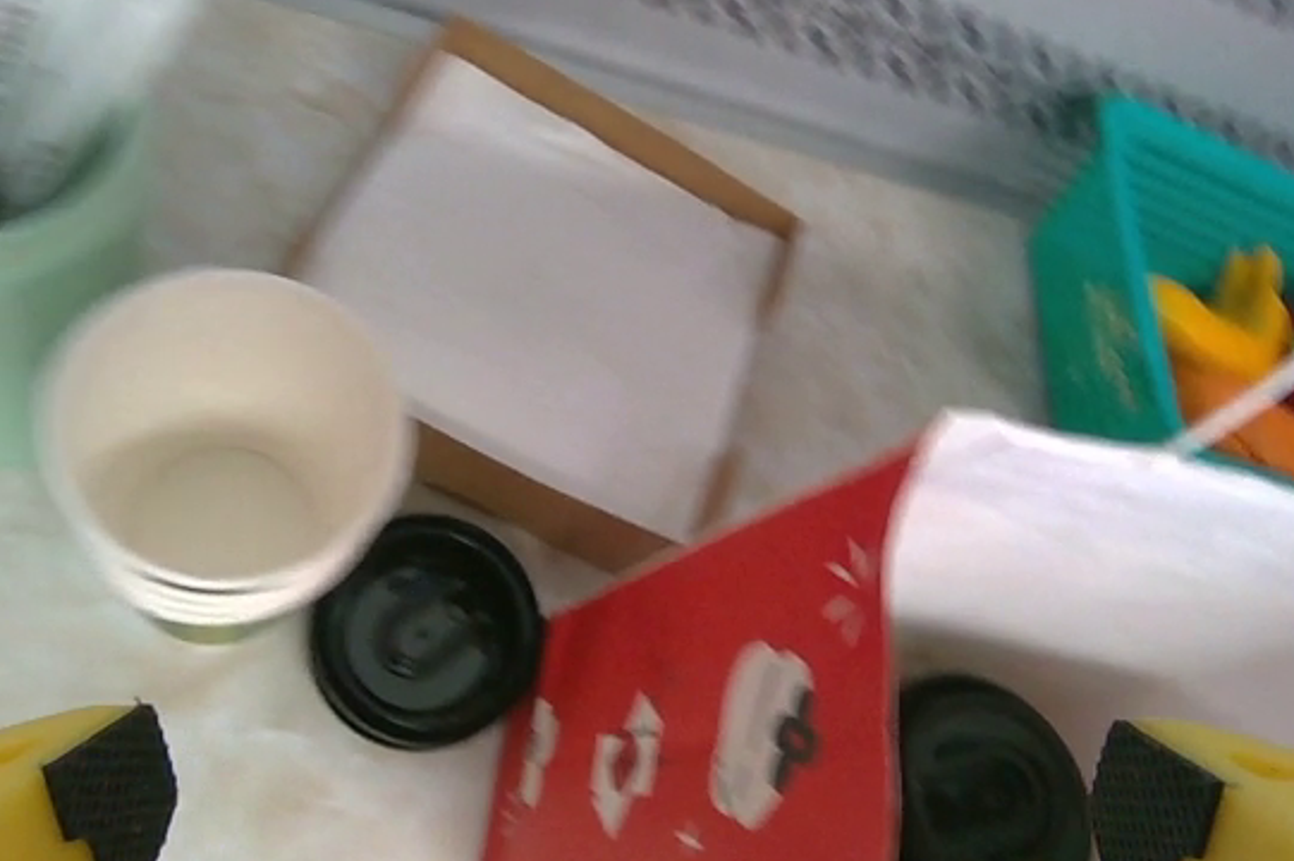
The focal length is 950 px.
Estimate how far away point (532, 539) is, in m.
0.431
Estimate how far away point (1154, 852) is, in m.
0.086
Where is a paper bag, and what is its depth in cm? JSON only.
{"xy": [697, 826], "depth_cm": 22.5}
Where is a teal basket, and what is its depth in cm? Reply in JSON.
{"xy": [1163, 199], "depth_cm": 65.2}
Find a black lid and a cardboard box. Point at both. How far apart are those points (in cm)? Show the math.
Black lid: pixel (426, 637), depth: about 37.5 cm
Cardboard box: pixel (570, 522), depth: about 40.6 cm
Gap across the image: about 7.0 cm
Depth gap = 40.6 - 37.5 = 3.1 cm
Total distance = sqrt(gap across the image^2 + depth gap^2) = sqrt(7.0^2 + 3.1^2) = 7.7 cm
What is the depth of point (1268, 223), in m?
0.666
